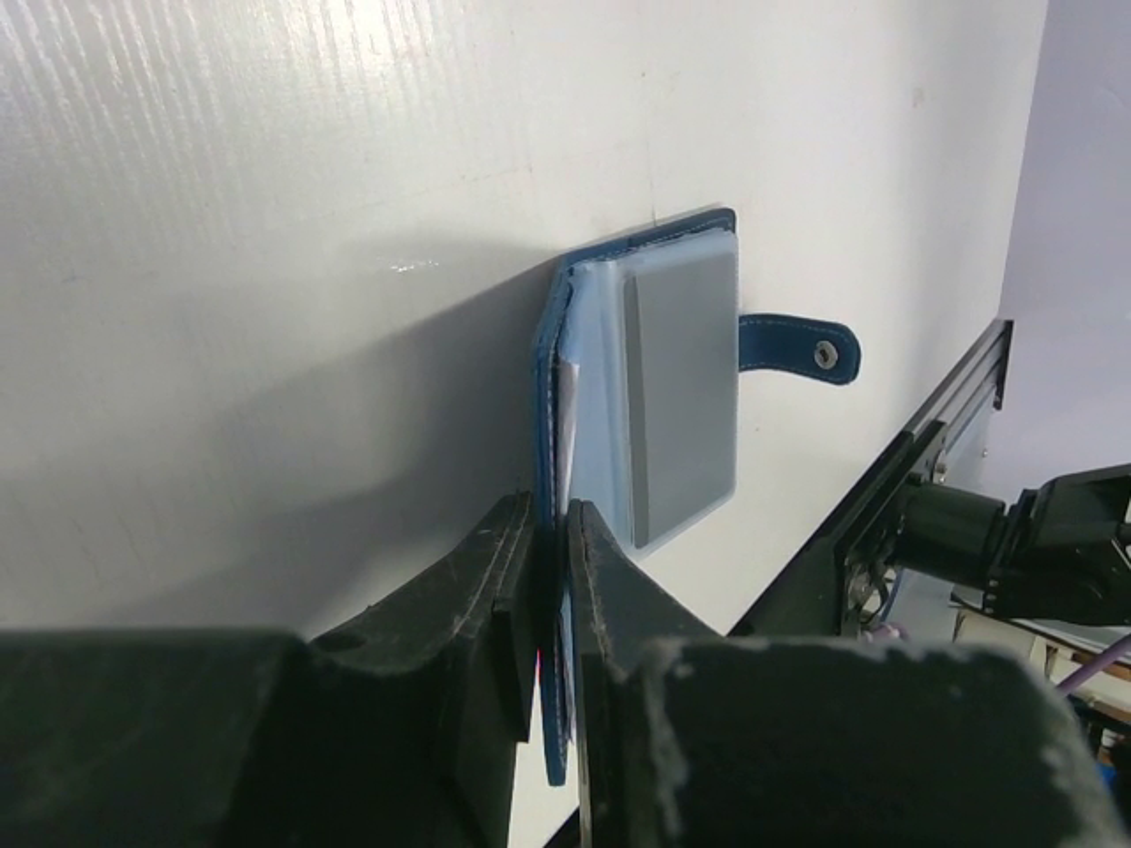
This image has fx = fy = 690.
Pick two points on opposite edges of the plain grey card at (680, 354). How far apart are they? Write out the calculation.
Physical size ≈ 8.1 cm
Opposite edges: (679, 261), (684, 523)
Size in pixels = √((684 - 679)² + (523 - 261)²) = 262 px
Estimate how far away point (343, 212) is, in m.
0.132
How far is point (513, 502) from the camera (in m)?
0.137
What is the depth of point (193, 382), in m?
0.119
